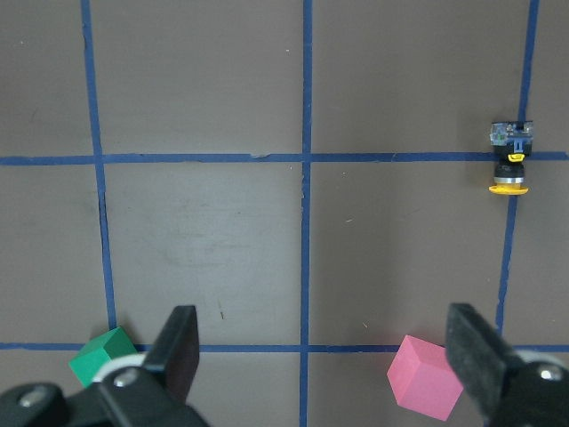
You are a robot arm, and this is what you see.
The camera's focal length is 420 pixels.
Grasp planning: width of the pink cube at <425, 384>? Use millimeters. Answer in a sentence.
The real width of the pink cube at <425, 384> is roughly 86 mm.
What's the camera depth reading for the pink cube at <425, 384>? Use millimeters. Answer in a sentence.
The pink cube at <425, 384> sits 454 mm from the camera.
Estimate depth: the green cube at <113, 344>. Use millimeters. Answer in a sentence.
The camera depth at the green cube at <113, 344> is 481 mm.
